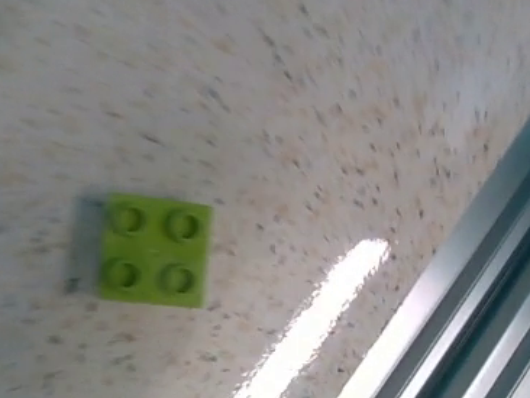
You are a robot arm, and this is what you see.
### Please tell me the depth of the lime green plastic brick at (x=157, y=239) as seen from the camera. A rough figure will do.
From the viewpoint of this photo, the lime green plastic brick at (x=157, y=239) is 7 in away.

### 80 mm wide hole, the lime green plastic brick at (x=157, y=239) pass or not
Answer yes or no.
Yes

